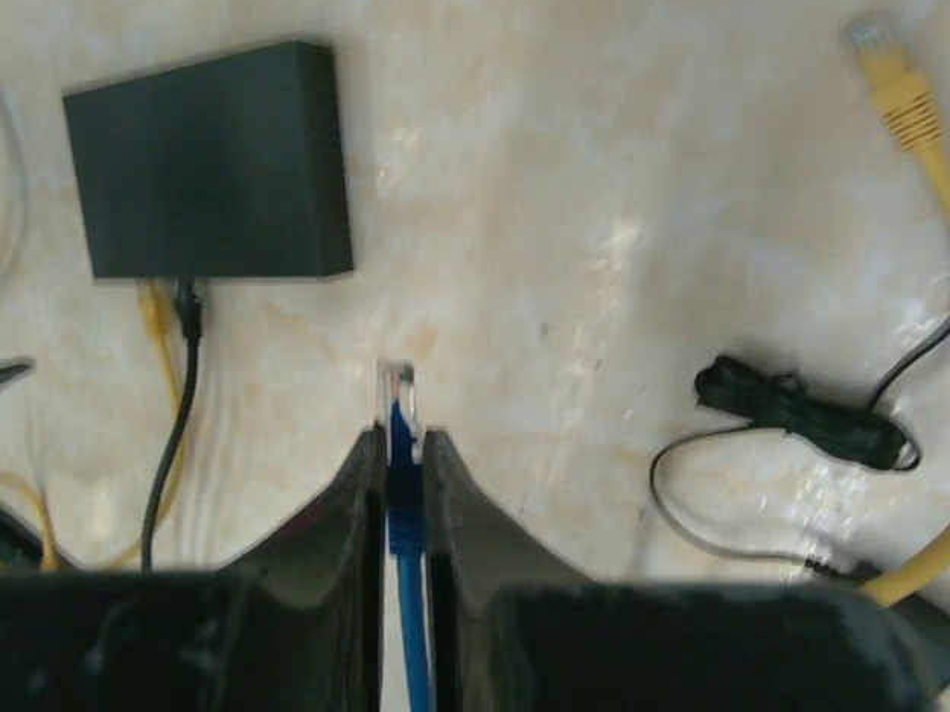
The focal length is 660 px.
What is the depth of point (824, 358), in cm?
22.1
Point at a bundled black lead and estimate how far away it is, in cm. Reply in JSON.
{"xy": [801, 416], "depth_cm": 21.4}
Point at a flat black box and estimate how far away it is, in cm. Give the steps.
Pixel: (207, 162)
Edges: (198, 61), (217, 278)
Size in the image = √((217 - 198)² + (278 - 61)²) = 218 px
True size ≈ 9.6 cm
Distance = focal length · true size / size in the image = 660 · 9.6 / 218 = 29.1 cm
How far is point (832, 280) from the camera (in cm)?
21.4
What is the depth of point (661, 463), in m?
0.256
